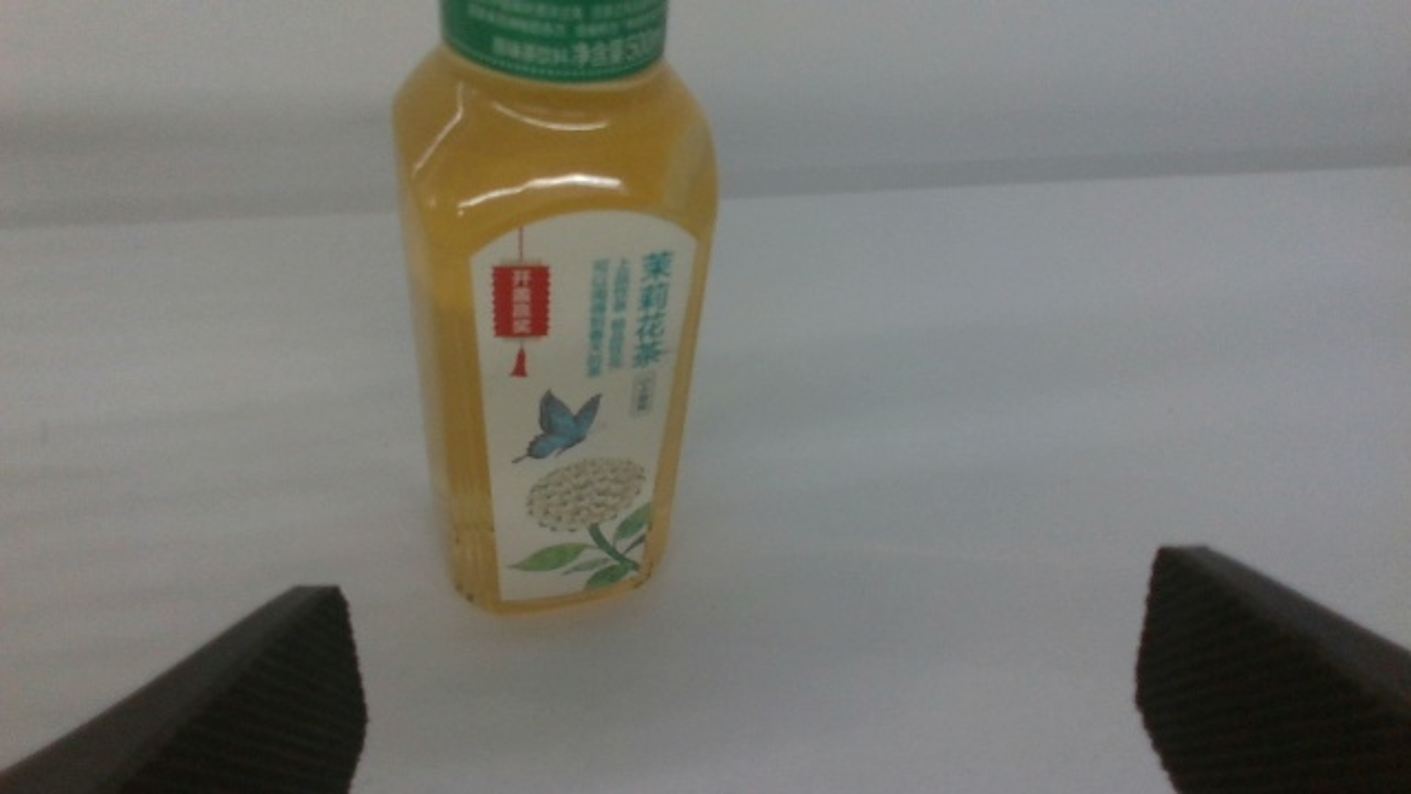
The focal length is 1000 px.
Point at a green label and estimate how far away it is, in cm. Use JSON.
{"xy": [541, 40], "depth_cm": 16.7}
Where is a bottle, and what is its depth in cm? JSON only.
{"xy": [556, 151], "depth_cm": 17.7}
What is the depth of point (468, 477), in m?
0.227
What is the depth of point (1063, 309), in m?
0.408
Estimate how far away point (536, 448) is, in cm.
22.1
